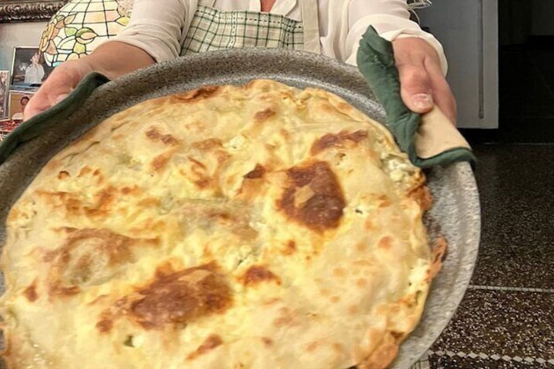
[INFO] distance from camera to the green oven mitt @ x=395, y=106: 108.3 centimetres.
